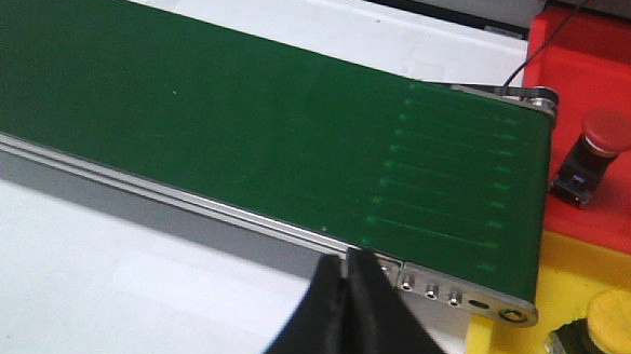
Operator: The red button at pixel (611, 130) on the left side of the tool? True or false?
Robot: False
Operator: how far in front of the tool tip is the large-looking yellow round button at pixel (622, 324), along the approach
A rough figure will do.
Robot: 14 cm
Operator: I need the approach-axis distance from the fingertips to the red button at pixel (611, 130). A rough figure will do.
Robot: 25 cm
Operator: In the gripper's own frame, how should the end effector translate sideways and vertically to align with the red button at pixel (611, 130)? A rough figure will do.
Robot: 18 cm to the right and 5 cm down
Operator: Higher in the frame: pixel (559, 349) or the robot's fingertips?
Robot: The robot's fingertips
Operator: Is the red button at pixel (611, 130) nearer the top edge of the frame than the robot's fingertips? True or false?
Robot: True
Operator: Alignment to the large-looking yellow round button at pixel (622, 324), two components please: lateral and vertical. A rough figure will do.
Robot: 15 cm to the right and 12 cm down
